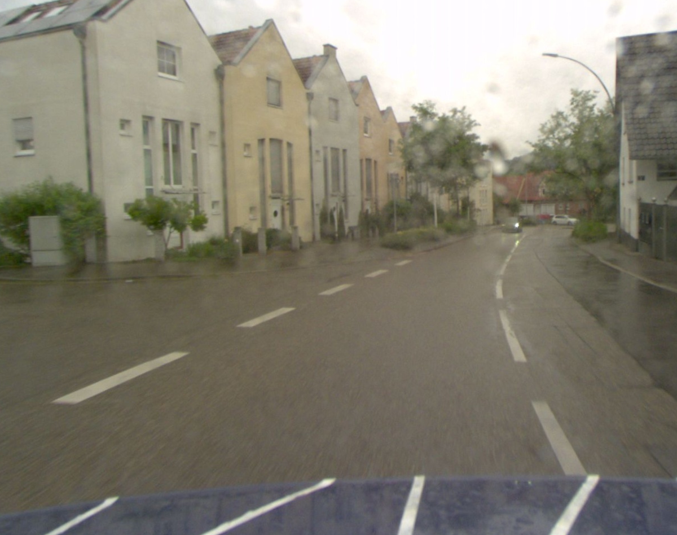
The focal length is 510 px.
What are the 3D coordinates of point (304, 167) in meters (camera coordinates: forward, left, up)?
(25.40, 1.44, 4.95)

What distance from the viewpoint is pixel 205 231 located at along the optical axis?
58.0 feet

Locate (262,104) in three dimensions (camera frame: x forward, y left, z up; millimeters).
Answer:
(22395, 3076, 7090)

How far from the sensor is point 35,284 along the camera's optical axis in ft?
45.5

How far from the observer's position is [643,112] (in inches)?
710

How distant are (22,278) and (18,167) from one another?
6207 mm

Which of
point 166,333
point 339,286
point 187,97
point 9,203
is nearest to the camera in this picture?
point 166,333

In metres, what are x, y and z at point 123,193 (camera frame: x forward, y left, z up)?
(17.76, 6.70, 2.47)

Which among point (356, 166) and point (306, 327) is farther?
point (356, 166)

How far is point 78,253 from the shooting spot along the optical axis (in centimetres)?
1665

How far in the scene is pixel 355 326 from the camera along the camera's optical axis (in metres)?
8.07

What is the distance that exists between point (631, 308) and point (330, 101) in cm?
2150

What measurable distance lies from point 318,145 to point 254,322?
1896cm

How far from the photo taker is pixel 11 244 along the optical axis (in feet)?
64.8

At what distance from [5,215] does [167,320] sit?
10.0 metres

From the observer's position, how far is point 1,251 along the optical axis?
16.9 meters

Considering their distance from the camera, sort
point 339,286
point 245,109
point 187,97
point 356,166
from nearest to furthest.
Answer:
1. point 339,286
2. point 187,97
3. point 245,109
4. point 356,166

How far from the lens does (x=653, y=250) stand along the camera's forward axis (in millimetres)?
15841

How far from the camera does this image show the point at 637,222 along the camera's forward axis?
17834mm

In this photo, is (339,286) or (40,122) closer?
(339,286)

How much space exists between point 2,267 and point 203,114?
8.19 meters

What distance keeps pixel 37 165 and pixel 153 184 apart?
3513mm

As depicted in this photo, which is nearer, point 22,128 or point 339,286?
point 339,286
